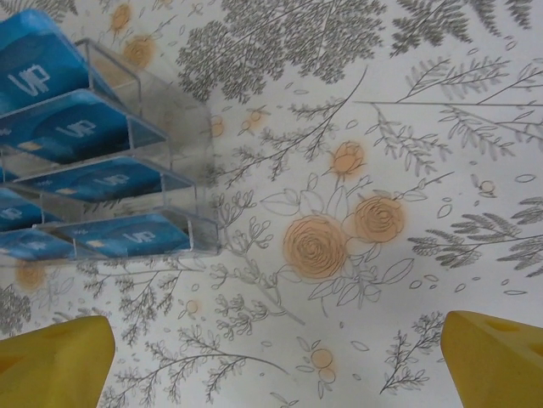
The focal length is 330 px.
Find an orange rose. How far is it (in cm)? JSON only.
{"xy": [316, 240], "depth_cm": 20.0}
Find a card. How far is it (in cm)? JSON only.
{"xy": [138, 235], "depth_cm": 21.0}
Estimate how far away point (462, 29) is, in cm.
17.6
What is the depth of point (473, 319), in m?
0.082
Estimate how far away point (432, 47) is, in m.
0.181
